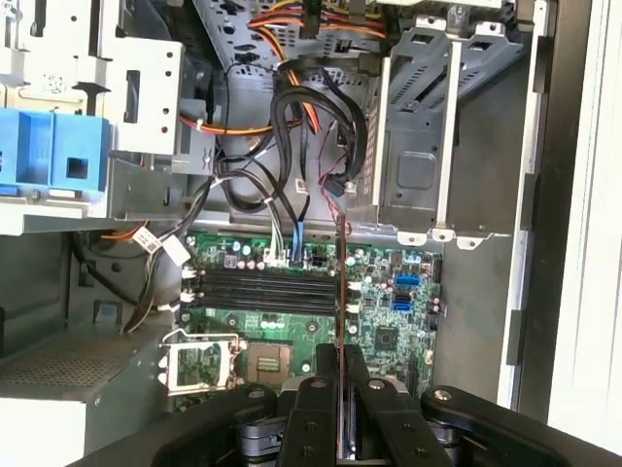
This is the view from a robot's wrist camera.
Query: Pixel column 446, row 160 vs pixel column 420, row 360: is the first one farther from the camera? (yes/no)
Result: No.
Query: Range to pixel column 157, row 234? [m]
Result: 0.333m.
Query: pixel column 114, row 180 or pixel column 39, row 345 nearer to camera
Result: Pixel column 114, row 180.
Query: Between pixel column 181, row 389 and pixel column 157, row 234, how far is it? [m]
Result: 0.140m.
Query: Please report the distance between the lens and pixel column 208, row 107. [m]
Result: 0.313m.
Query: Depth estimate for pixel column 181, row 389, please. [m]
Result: 0.343m.
